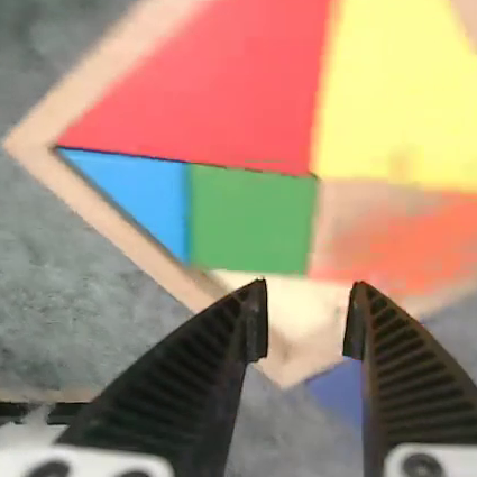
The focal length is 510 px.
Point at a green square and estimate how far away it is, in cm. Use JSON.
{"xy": [249, 222], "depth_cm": 15.5}
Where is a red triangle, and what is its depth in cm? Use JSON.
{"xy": [225, 95], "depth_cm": 13.5}
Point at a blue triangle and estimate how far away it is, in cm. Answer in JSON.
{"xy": [147, 187], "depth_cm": 15.1}
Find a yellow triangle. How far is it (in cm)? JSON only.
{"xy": [412, 112], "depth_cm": 13.4}
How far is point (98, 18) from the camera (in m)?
0.132
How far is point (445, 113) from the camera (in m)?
0.134
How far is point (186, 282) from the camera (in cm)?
16.6
